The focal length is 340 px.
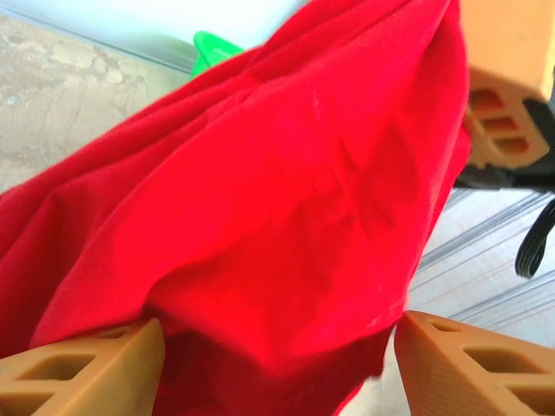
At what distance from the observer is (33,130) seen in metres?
0.356

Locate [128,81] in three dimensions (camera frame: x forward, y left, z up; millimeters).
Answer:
(524, 227, 193)

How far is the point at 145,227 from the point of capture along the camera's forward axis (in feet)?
0.252

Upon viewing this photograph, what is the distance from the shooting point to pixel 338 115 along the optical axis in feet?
0.271

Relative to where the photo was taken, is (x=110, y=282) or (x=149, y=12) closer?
(x=110, y=282)

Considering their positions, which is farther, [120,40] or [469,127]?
[120,40]

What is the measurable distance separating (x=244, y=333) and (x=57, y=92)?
1.485ft

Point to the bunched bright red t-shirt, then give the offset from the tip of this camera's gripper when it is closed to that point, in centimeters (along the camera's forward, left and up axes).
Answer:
(286,199), offset (-0.7, -0.2, 3.6)

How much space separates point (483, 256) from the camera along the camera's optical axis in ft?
1.923

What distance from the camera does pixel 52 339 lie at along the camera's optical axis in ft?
0.249

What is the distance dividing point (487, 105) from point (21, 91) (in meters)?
0.455

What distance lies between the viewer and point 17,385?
0.061 metres

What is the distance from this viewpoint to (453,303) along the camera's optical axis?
2.018 ft

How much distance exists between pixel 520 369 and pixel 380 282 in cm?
3.2

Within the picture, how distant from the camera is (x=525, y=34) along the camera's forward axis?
0.286ft

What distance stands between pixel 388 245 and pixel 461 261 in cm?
61.7

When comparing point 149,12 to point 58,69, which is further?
point 149,12

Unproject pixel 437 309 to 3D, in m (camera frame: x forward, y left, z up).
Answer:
(0.631, -0.307, -0.196)
